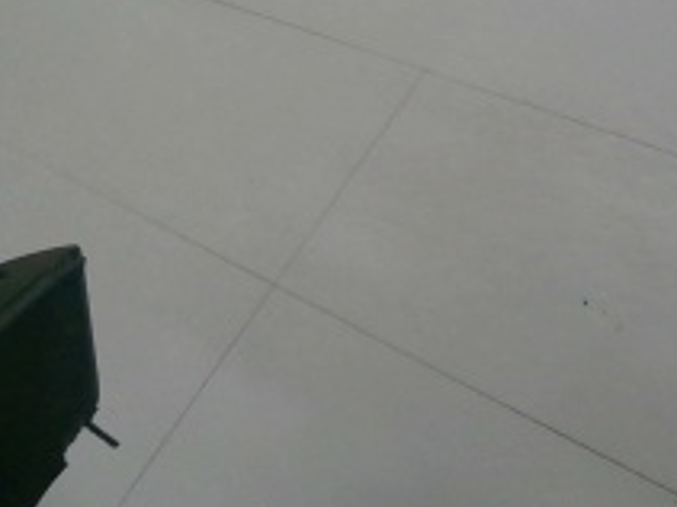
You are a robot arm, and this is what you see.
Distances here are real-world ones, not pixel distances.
Based on this photo, what's the distance between pixel (x=588, y=277) and pixel (x=332, y=463)? Use a full sentence.
Answer:
The direct distance between pixel (x=588, y=277) and pixel (x=332, y=463) works out to 8.7 cm.
Based on this photo, what's the distance between pixel (x=614, y=40) and pixel (x=219, y=33)? Use a full sentence.
Answer:
The direct distance between pixel (x=614, y=40) and pixel (x=219, y=33) works out to 14.5 cm.
Based on this photo, what's the distance between pixel (x=415, y=216) and pixel (x=299, y=251)? Use a full sentence.
Answer:
The direct distance between pixel (x=415, y=216) and pixel (x=299, y=251) works out to 3.7 cm.
How far into the scene is pixel (x=219, y=33), counting from the camera? Use a full sentence.
Answer:
Seen from the camera, pixel (x=219, y=33) lies at a depth of 26.9 cm.
Could you estimate how far pixel (x=415, y=216) is from the camera? Use a full sentence.
Answer:
Along the camera's viewing axis, pixel (x=415, y=216) is 21.4 cm out.
Is the camera closer to pixel (x=332, y=463) than to pixel (x=299, y=251)? True or false?
Answer:
True.
For pixel (x=588, y=277) and pixel (x=614, y=40), whose distance to the camera is larger? Use a full sentence.
Answer:
Given pixel (x=588, y=277) and pixel (x=614, y=40), the farther one from the lens is pixel (x=614, y=40).
Quick one: depth of pixel (x=559, y=245)? Use a full sentence.
Answer:
From the viewpoint of this photo, pixel (x=559, y=245) is 19.9 cm away.
